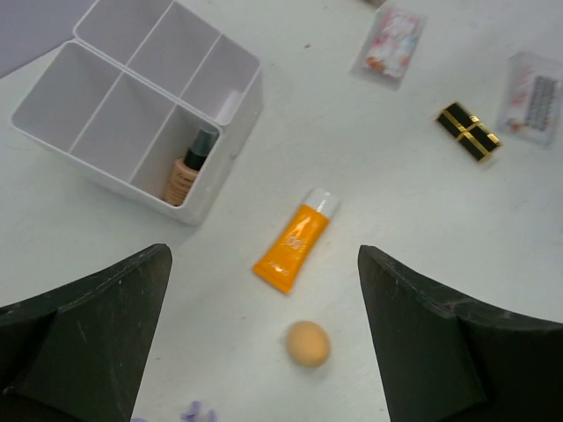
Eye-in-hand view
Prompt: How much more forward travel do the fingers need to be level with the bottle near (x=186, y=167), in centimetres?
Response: Approximately 17.3 cm.

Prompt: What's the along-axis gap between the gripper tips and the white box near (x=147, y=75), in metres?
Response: Something like 0.250 m.

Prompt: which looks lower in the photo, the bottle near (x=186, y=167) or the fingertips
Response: In the photo, the fingertips appear lower than the bottle near (x=186, y=167).

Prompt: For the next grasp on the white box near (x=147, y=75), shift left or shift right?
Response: Confirmed: left.

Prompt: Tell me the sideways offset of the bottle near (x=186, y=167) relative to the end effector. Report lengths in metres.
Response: About 0.084 m left, I think.

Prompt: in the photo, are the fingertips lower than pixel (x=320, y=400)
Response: No.

